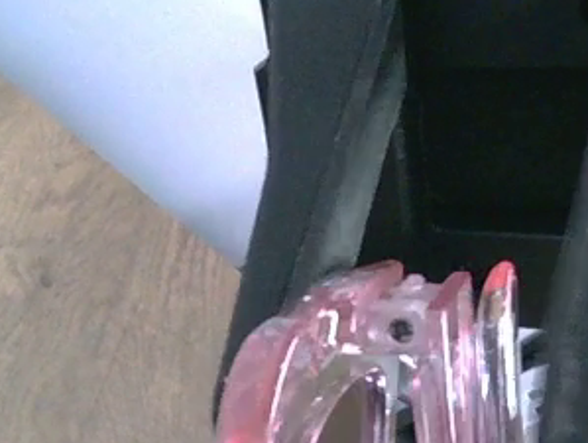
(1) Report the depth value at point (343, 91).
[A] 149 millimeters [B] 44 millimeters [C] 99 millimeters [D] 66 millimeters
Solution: [C] 99 millimeters
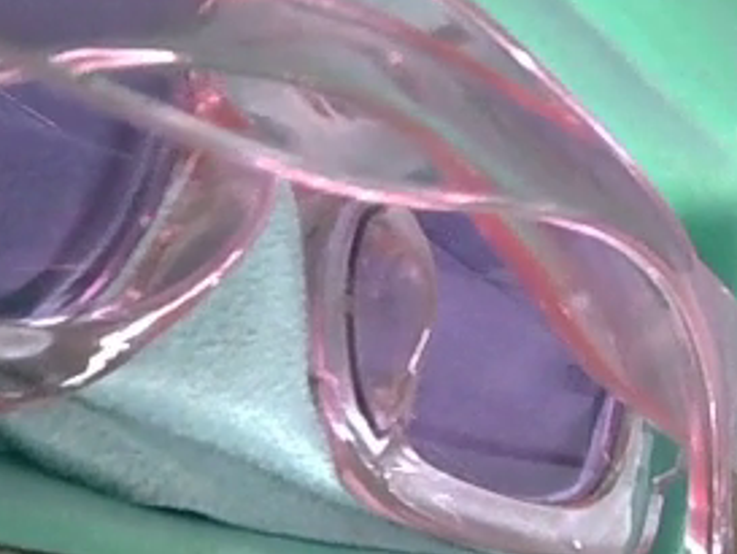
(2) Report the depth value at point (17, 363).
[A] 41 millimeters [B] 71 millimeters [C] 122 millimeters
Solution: [B] 71 millimeters
